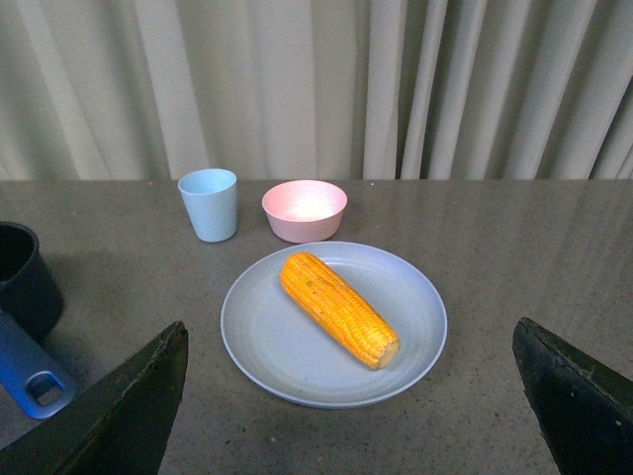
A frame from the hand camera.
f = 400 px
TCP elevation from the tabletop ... 229 millimeters
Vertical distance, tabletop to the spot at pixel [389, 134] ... 87 millimeters
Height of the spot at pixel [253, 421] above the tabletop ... 0 millimeters
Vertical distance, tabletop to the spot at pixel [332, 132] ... 86 millimeters
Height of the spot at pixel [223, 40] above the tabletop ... 227 millimeters
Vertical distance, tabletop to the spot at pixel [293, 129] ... 95 millimeters
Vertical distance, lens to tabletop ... 304 millimeters
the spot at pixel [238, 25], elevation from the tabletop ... 248 millimeters
